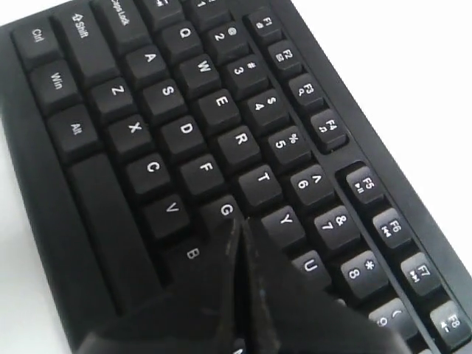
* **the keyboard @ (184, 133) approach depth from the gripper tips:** 4.4 cm
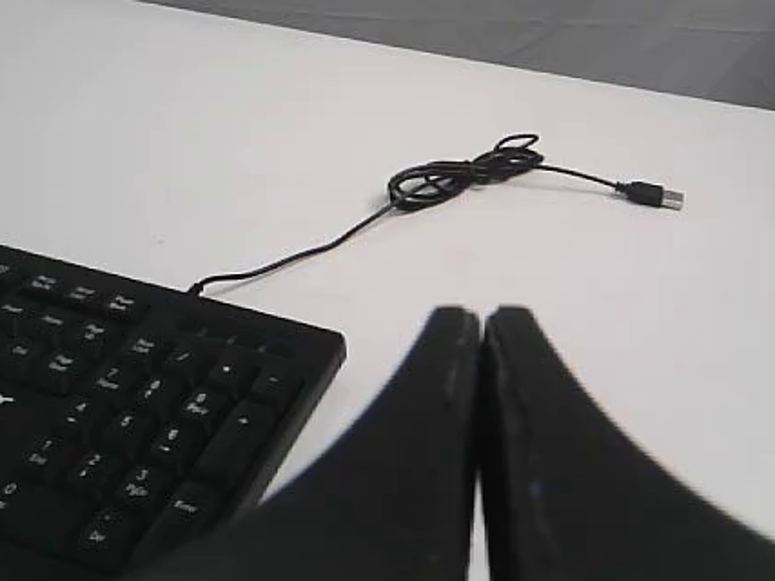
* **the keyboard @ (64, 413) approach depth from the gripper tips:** 18.0 cm
